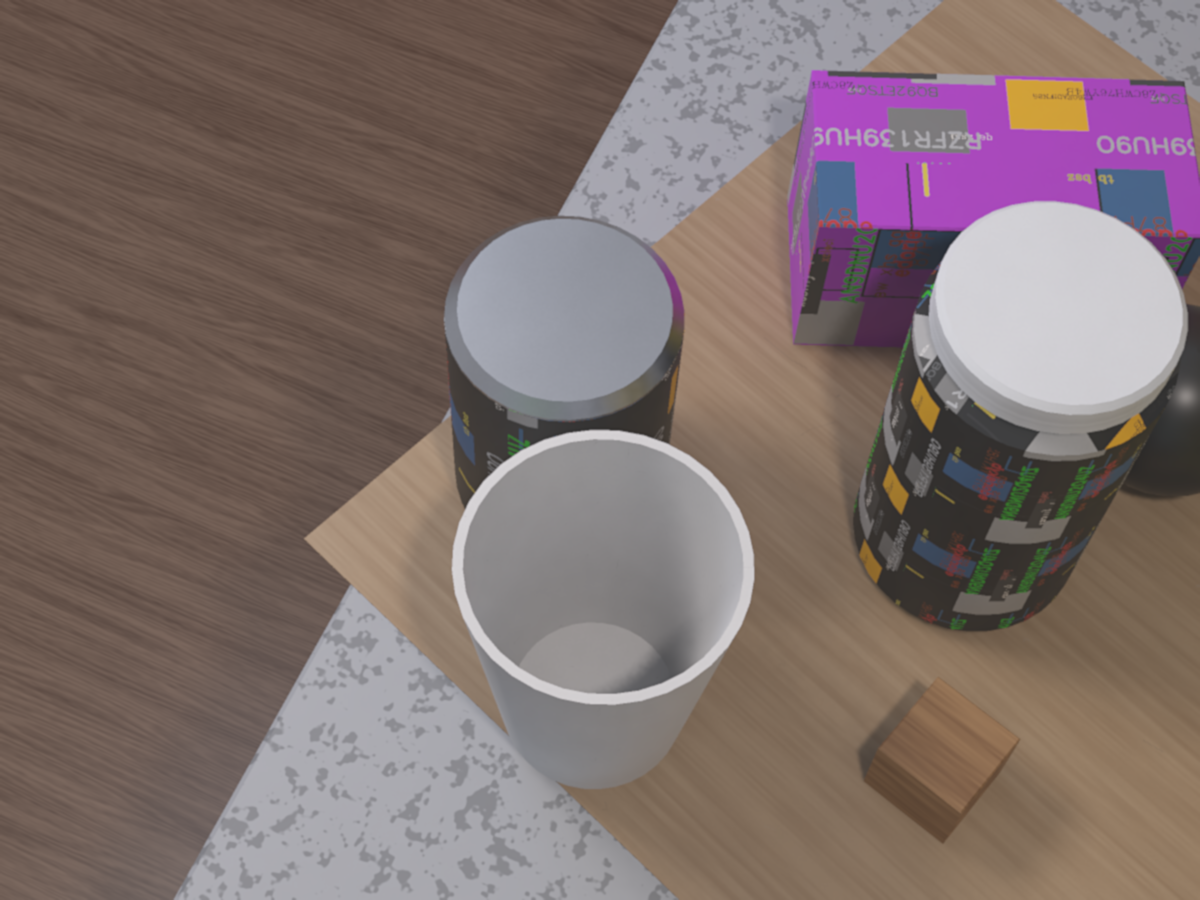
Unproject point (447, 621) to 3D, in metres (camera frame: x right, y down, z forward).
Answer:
(-0.052, 0.058, 0.684)

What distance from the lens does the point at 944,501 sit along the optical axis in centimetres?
61.4

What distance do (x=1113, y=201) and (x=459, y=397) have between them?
9.21 inches

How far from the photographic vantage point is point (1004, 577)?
0.64 m

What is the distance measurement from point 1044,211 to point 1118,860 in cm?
21.6

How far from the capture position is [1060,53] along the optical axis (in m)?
0.81

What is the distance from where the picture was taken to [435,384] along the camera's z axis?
57.77 inches

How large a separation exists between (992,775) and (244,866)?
0.24m

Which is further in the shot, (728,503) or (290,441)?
(290,441)

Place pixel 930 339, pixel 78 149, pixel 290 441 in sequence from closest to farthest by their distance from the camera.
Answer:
1. pixel 930 339
2. pixel 290 441
3. pixel 78 149

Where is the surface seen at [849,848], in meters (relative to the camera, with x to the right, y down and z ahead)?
(0.081, 0.129, 0.650)

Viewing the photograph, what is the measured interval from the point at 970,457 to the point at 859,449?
0.443 ft

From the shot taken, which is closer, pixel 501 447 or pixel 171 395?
pixel 501 447

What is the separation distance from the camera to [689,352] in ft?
2.42

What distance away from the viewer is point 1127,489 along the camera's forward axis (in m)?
0.72

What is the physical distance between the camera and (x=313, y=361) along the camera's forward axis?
58.00 inches

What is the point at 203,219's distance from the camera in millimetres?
1530
